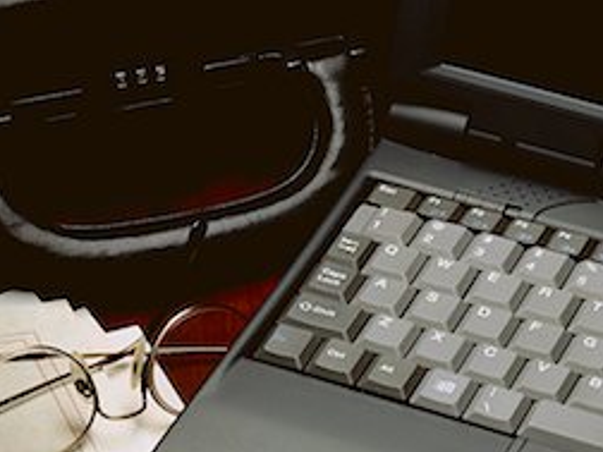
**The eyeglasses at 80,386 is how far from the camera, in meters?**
Roughly 0.988 m

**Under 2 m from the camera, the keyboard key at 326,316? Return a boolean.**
True

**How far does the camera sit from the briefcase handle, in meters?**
Roughly 1.020 m

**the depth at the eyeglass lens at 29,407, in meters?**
Roughly 0.984 m

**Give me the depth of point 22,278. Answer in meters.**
Roughly 1.016 m

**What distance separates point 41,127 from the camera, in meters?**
Roughly 1.022 m

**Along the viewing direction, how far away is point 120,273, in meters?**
Roughly 1.014 m

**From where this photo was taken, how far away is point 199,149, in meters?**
Roughly 1.070 m

